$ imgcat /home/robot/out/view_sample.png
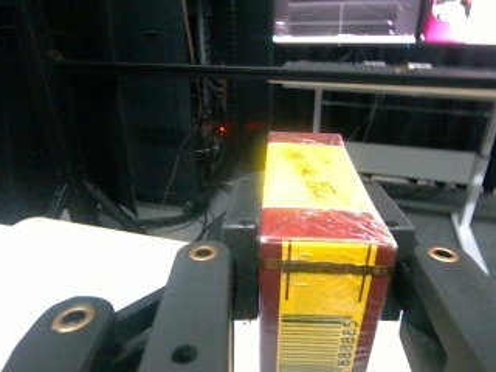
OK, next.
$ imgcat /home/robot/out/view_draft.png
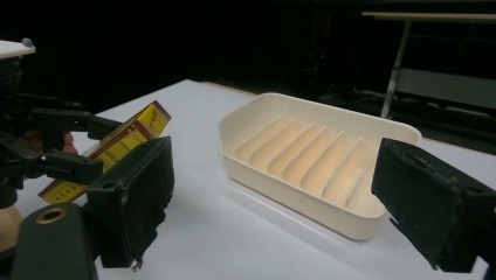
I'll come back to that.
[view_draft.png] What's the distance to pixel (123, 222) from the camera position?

Estimated at 0.06 m.

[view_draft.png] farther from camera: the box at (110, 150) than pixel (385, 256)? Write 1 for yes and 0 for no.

0

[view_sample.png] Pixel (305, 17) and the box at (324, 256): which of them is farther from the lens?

Pixel (305, 17) is farther.

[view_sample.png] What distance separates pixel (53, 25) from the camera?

I'd say 1.29 m.

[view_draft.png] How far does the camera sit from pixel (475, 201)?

Somewhere near 0.06 m.

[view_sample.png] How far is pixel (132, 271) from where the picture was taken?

The depth is 0.44 m.

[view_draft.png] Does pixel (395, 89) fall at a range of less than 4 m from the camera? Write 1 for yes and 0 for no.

1

